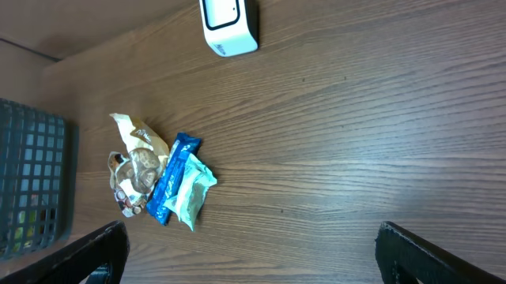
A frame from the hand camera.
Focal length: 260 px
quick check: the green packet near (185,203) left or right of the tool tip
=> left
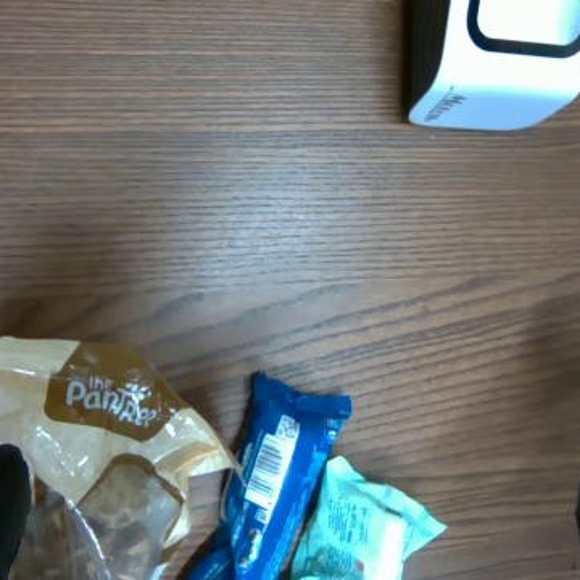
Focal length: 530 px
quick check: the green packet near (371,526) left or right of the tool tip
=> right
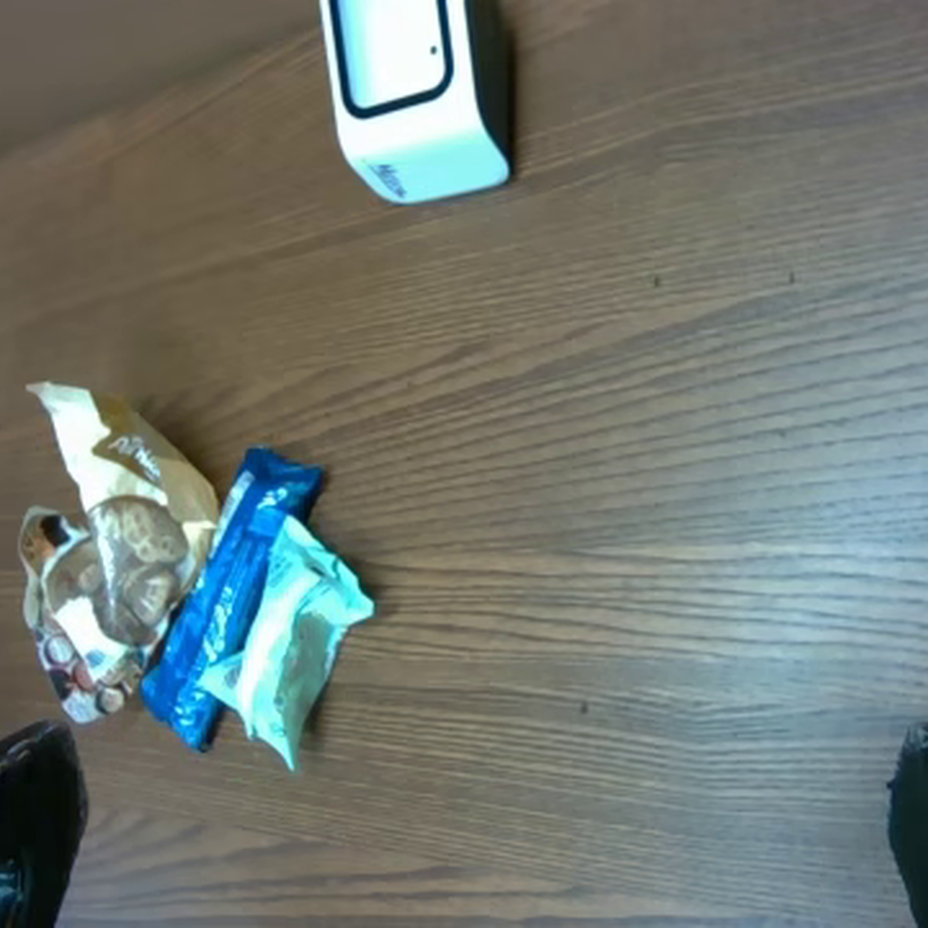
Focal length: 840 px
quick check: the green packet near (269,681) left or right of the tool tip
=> left
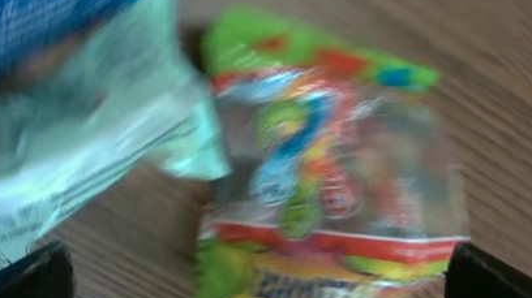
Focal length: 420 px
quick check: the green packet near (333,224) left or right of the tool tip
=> right
